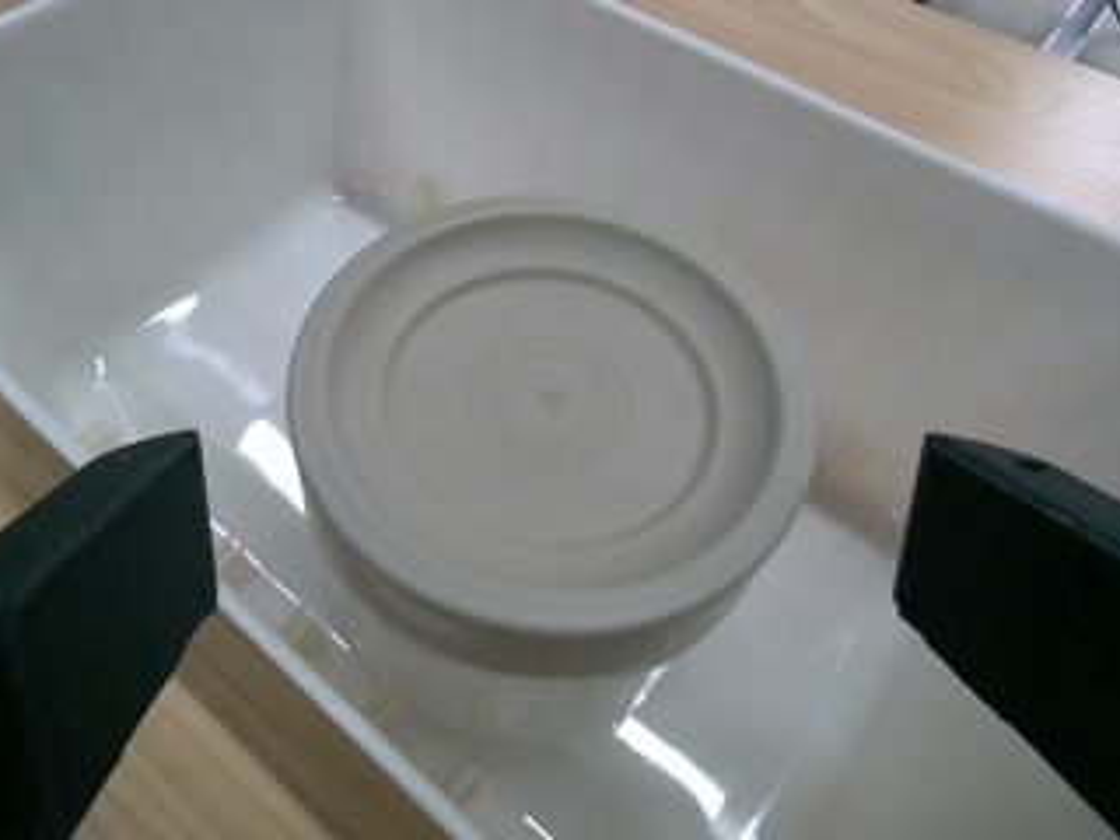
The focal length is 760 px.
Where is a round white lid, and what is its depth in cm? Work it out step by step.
Position in the image: (554, 425)
Edges: (295, 434), (813, 434)
Span in the image = 813 − 295 = 518 px
Actual span ≈ 7.5 cm
Depth = focal length × actual span ÷ span in the image = 760 × 7.5 ÷ 518 = 11.0 cm
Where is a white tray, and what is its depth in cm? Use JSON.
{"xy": [173, 148], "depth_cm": 20.5}
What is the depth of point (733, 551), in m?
0.10
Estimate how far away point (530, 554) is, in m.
0.10
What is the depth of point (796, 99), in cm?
15.7
